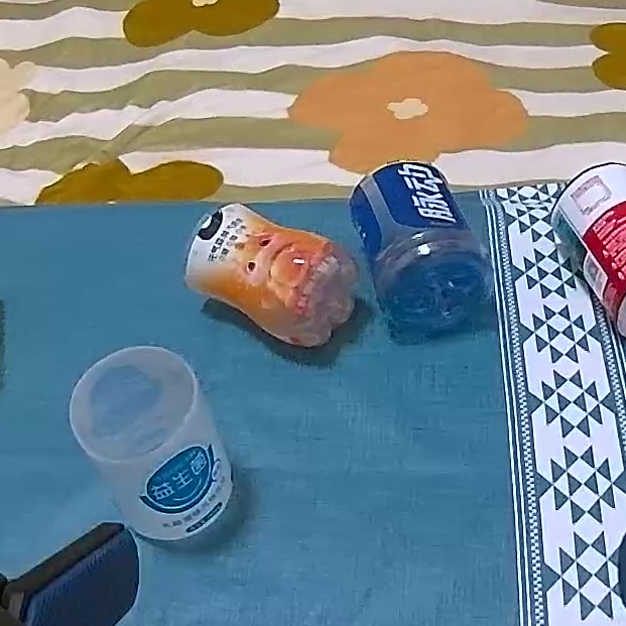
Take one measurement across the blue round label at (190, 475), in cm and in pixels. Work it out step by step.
Actual span: about 3.7 cm
Opposite edges: (147, 505), (216, 458)
Apparent span = sqrt((216 - 147)^2 + (505 - 458)^2) = 83 px
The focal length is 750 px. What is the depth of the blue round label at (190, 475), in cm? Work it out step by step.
Distance from the camera = focal length * actual span / apparent span = 750 * 3.7 / 83 = 33.4 cm
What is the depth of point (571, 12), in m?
1.076
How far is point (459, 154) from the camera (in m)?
0.837
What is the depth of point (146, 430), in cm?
32.2
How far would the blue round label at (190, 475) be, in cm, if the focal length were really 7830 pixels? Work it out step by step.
Distance from the camera = focal length * actual span / apparent span = 7830 * 3.7 / 83 = 349.0 cm
